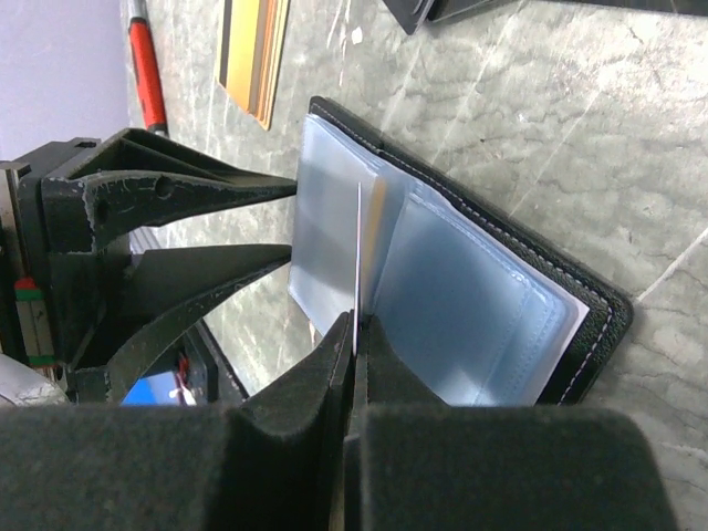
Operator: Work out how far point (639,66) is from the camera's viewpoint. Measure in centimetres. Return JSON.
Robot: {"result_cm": 10.0}
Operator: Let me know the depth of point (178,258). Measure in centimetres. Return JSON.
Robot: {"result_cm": 23.0}
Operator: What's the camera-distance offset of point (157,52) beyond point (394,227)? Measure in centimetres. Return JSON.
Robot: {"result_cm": 27.8}
